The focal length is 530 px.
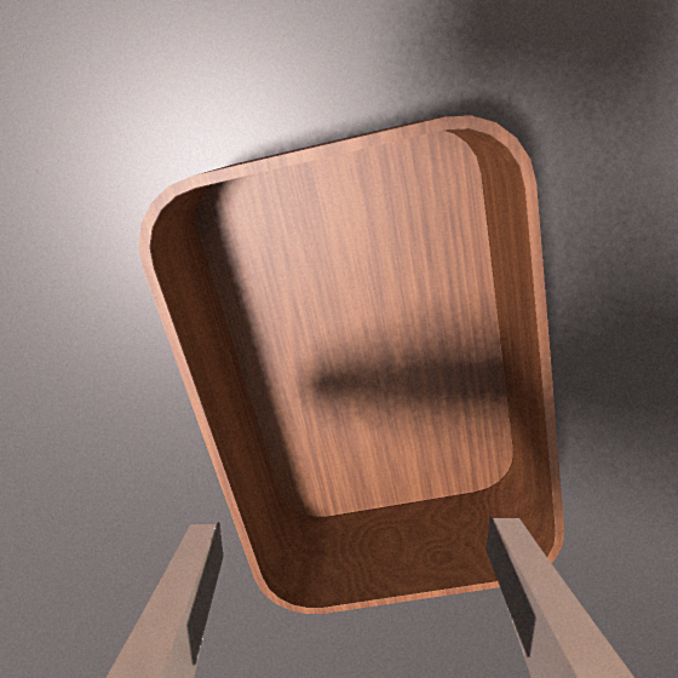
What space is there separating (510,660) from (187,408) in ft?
0.736

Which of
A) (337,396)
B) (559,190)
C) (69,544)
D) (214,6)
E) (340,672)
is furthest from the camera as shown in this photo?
(340,672)

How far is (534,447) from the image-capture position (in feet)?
0.644

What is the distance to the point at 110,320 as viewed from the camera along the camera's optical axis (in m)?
0.222

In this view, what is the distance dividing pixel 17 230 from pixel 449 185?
0.554 ft

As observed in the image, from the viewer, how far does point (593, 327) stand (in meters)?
0.220

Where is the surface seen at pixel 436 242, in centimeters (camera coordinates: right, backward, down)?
(3.8, -20.5, -3.7)

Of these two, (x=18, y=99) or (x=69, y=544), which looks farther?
(x=69, y=544)

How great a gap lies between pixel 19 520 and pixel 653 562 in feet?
1.033

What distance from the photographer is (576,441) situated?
0.786 feet

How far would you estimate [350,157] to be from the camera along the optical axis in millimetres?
194

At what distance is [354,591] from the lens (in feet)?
0.685

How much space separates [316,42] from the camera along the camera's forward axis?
0.183 meters

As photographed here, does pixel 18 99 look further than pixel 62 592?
No

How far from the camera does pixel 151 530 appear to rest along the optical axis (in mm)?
262

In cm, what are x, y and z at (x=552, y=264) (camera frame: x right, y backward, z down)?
(8.5, -21.0, -3.0)

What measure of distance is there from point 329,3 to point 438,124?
0.242 ft
